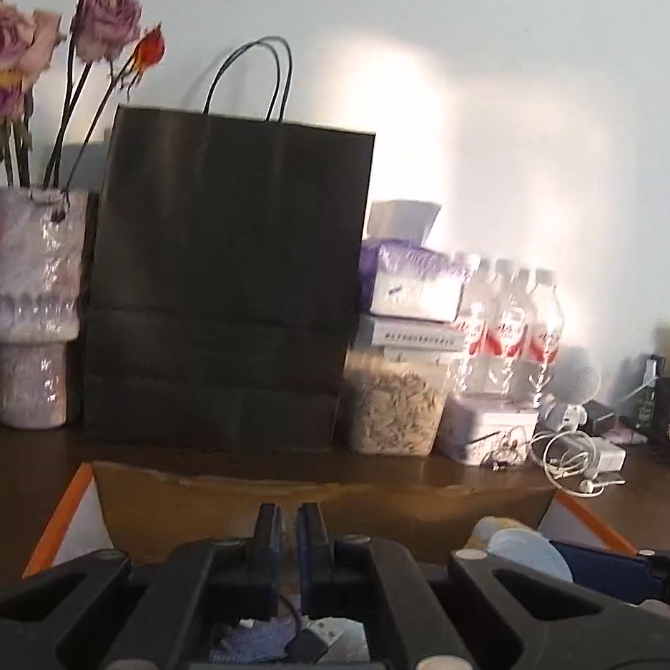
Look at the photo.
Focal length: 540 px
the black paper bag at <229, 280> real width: 25.3 centimetres.
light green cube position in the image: Not in this picture.
